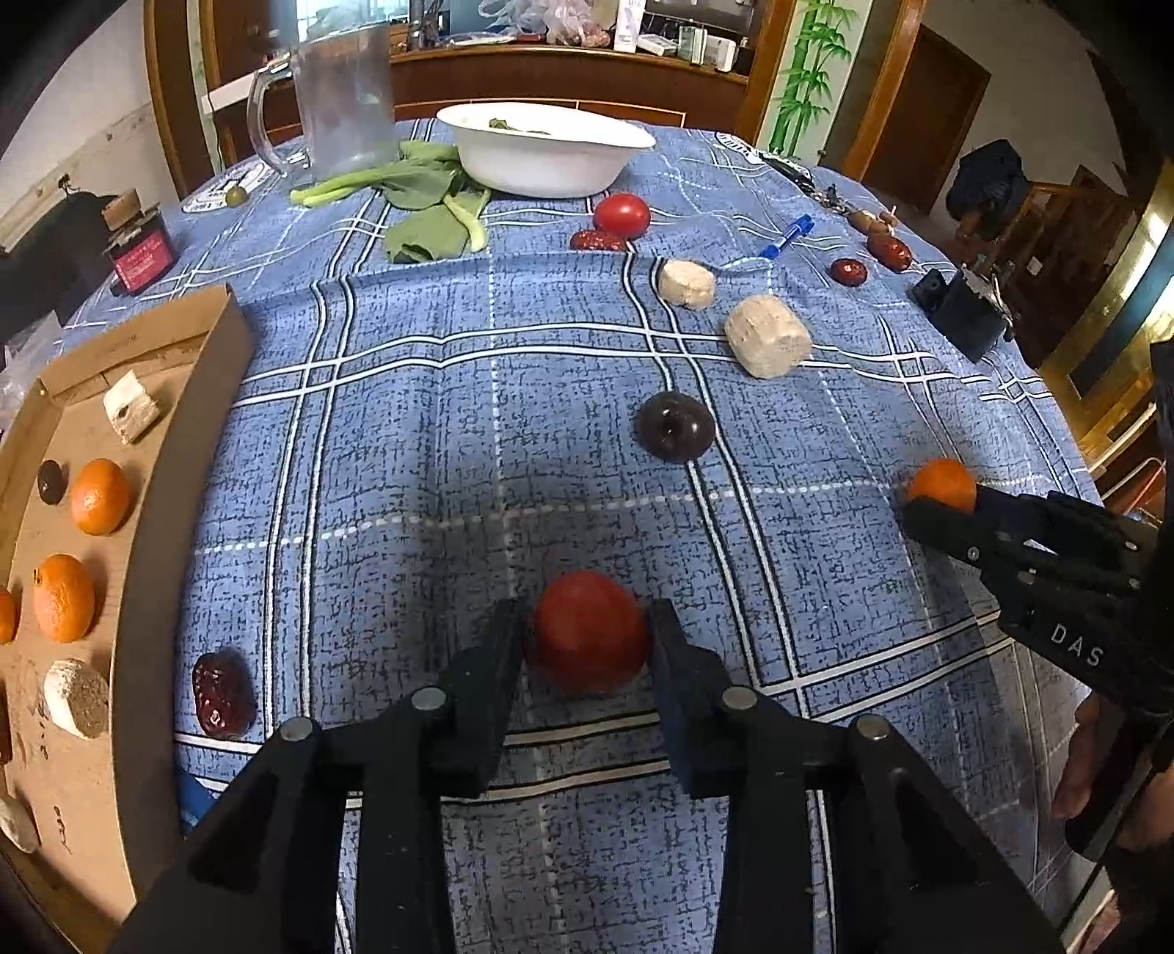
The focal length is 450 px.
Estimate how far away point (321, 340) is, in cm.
17.7
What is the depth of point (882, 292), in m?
0.255
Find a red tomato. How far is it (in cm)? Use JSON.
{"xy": [590, 630], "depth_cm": 10.5}
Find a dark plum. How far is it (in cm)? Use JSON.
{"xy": [674, 426], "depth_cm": 14.9}
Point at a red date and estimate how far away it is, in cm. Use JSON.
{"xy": [221, 696], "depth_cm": 9.0}
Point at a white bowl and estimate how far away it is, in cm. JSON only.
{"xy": [544, 151], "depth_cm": 20.9}
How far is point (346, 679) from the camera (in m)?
0.110
